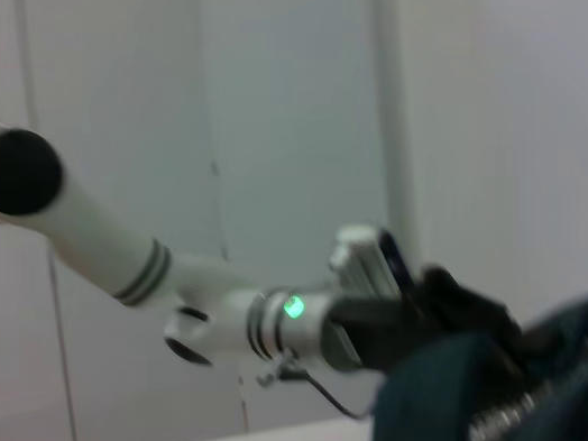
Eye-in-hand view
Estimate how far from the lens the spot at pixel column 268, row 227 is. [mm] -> 1553 mm
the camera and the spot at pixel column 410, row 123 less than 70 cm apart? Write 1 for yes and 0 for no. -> 0
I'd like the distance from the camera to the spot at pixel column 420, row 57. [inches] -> 52.0 in
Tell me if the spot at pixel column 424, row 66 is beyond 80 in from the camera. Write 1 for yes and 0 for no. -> 0
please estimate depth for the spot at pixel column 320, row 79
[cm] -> 151.4 cm
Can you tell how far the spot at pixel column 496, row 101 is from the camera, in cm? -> 103.2 cm
